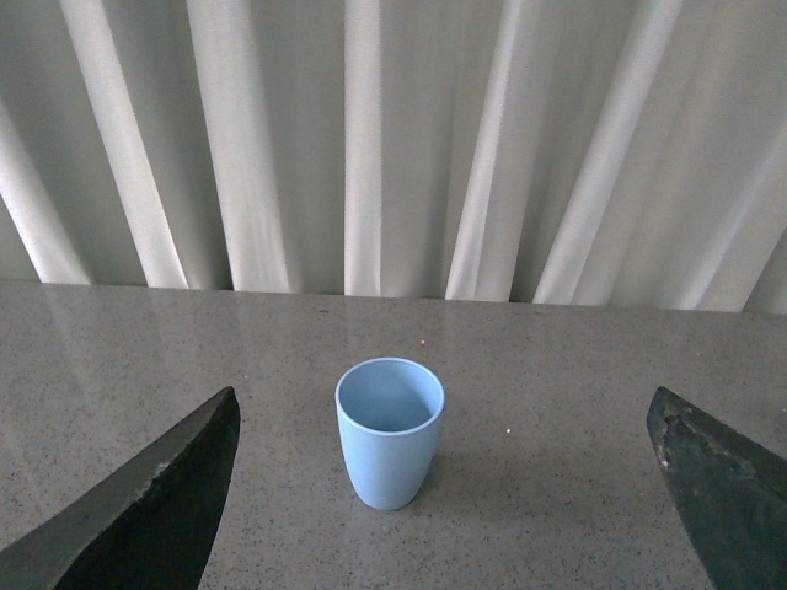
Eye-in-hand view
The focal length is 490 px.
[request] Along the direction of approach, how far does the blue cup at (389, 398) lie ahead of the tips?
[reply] 230 mm
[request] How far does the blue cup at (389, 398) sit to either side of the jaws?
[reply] left: 12 mm
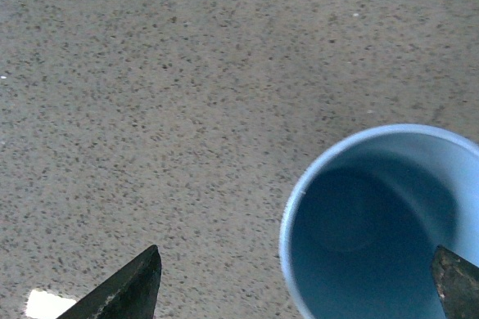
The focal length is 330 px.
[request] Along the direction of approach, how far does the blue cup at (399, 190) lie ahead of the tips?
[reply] 81 mm
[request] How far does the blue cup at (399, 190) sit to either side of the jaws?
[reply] right: 69 mm
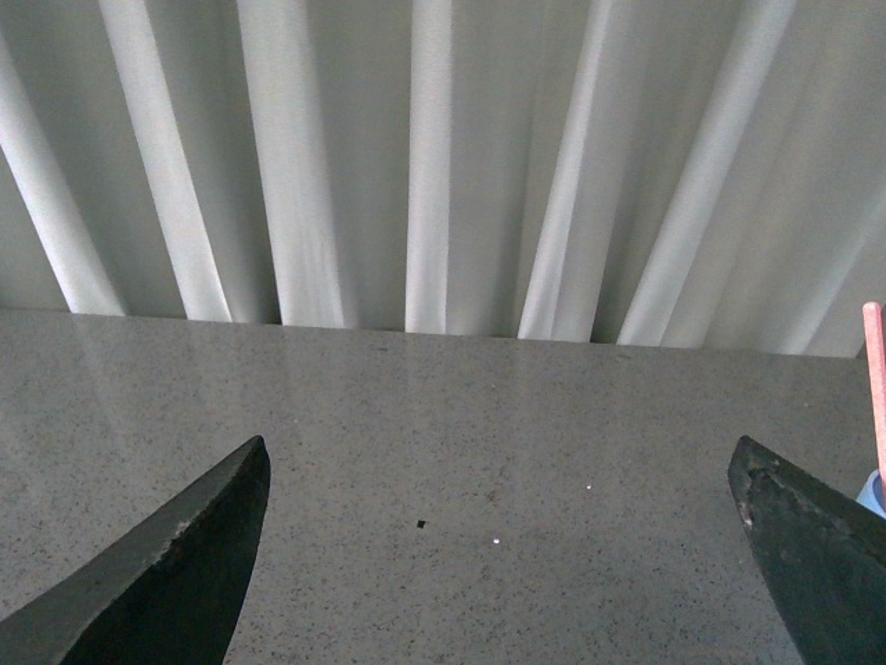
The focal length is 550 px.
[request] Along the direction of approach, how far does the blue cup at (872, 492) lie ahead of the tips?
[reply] 169 mm
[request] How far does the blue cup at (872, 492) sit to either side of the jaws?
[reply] right: 258 mm
